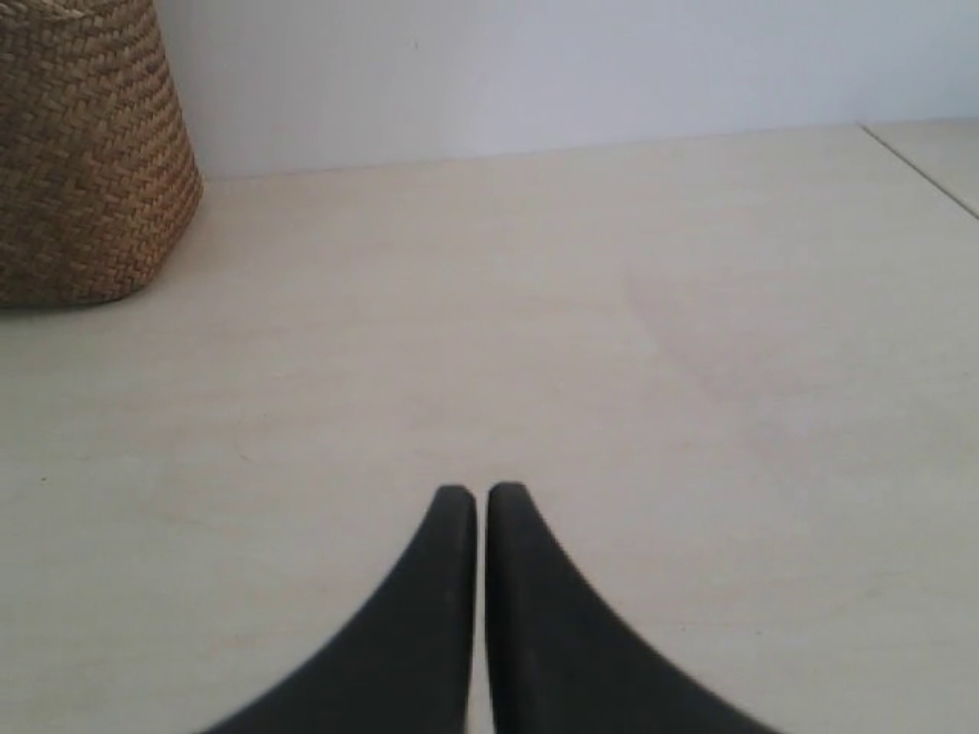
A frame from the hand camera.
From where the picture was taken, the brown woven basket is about 48.4 cm away.
